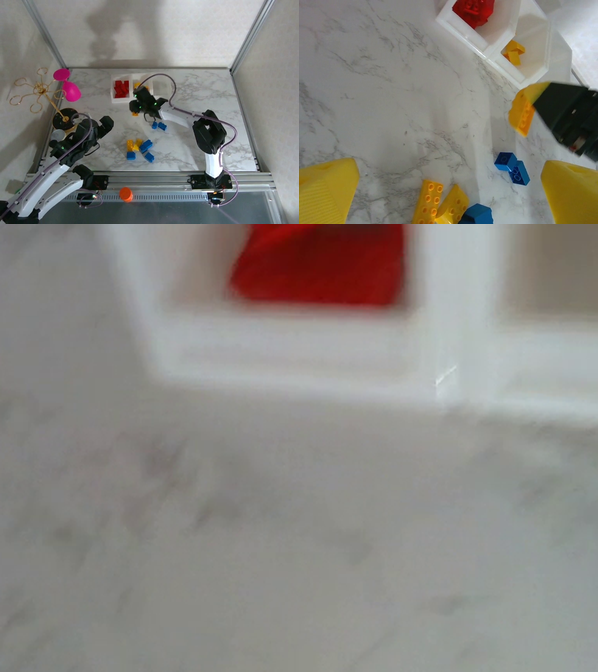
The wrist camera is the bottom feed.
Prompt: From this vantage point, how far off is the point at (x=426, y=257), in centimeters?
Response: Roughly 17.0cm.

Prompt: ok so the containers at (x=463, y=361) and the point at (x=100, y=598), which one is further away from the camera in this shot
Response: The farther one is the point at (x=100, y=598).

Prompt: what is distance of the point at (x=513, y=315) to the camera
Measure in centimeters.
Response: Its depth is about 17.6cm.

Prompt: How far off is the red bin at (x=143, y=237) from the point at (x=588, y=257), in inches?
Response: It comes to 6.1in.

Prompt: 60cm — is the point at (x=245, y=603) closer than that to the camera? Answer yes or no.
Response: Yes

